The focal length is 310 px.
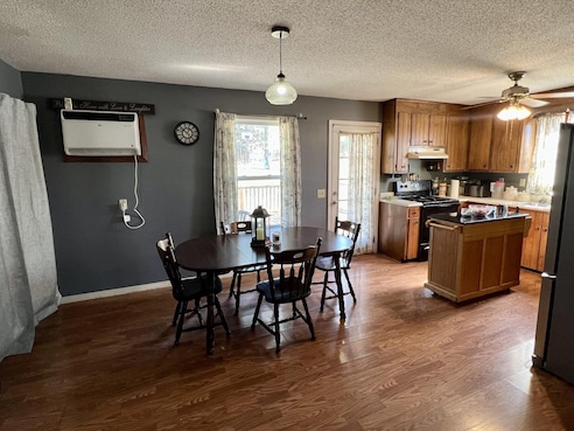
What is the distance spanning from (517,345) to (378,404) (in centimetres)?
146

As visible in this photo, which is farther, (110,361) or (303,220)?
(303,220)

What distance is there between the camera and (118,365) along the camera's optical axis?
2.46m

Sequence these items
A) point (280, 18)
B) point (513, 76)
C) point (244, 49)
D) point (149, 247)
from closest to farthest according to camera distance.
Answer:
point (280, 18) → point (244, 49) → point (513, 76) → point (149, 247)

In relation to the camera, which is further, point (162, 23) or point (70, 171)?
point (70, 171)

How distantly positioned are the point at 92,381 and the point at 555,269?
338cm

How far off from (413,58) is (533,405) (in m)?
2.73

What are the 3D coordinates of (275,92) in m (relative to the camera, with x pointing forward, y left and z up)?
(2.33, 0.08, 0.93)

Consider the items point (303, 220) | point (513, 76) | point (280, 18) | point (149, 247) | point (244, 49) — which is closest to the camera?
point (280, 18)

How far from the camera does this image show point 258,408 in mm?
2008

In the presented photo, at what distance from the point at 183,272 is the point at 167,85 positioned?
2269 mm

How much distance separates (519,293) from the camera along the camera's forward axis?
140 inches

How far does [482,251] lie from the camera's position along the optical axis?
329 cm

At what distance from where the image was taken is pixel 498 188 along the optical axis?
497cm

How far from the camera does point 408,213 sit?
4.53m

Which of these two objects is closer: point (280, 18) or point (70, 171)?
point (280, 18)

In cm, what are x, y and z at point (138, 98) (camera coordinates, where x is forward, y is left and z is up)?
(352, 167, 132)

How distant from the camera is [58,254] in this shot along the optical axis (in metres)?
3.47

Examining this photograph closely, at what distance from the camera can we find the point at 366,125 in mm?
4748

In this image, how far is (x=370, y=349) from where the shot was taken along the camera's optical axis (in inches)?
101

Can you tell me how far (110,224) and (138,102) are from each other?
4.68 feet

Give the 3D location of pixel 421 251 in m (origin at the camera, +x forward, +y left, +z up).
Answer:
(4.72, -2.06, -0.54)

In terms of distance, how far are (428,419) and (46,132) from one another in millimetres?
4178
